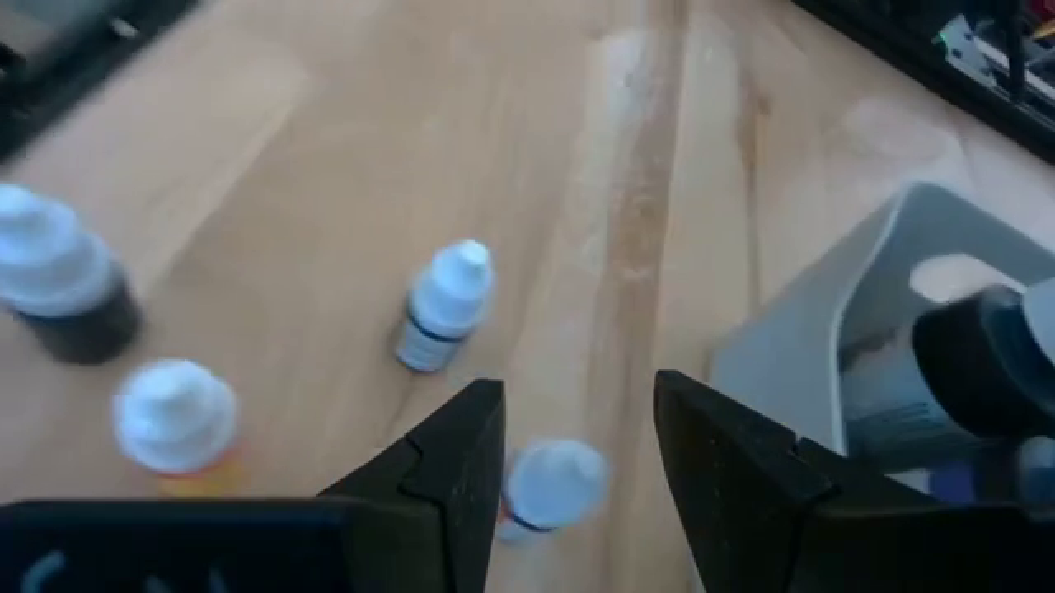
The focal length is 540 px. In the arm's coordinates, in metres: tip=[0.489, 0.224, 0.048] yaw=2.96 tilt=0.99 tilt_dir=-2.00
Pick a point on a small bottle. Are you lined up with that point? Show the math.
Small bottle: pixel (63, 287)
Where the gripper would land, going straight down: (508, 456)
Gap right in the picture ≈ -0.096 m
Gap up in the picture ≈ 0.010 m
Picture right, in the arm's axes = (cos(yaw), sin(yaw)) = (cos(2.96), sin(2.96)) = (-0.984, 0.181)
Picture up, in the arm's axes = (-sin(yaw), cos(yaw)) = (-0.181, -0.984)
Move = gap right × picture right + gap up × picture up = -0.096 × (-0.984, 0.181) + 0.010 × (-0.181, -0.984) = (0.093, -0.027) m
Goal = tip + move = (0.489, 0.224) + (0.093, -0.027) = (0.582, 0.197) m
Distance to move = √(0.093² + (-0.027)²) = 0.097 m
Lined up (within 0.02 m)? 0.097 ≥ 0.02, so no
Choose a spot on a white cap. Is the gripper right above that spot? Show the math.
White cap: pixel (173, 402)
Where the gripper would land, going straight down: (508, 456)
Gap right in the picture ≈ -0.070 m
Gap up in the picture ≈ -0.013 m (as if seen from straight overhead; perspective puts the point's pixel above the landing spot)
Picture right, in the arm's axes = (cos(yaw), sin(yaw)) = (cos(2.96), sin(2.96)) = (-0.984, 0.181)
Picture up, in the arm's axes = (-sin(yaw), cos(yaw)) = (-0.181, -0.984)
Move = gap right × picture right + gap up × picture up = -0.070 × (-0.984, 0.181) + (-0.013) × (-0.181, -0.984) = (0.071, 0.000) m
Goal = tip + move = (0.489, 0.224) + (0.071, 0.000) = (0.560, 0.224) m
Distance to move = √(0.071² + 0.000²) = 0.071 m
Lined up (within 0.02 m)? 0.071 ≥ 0.02, so no
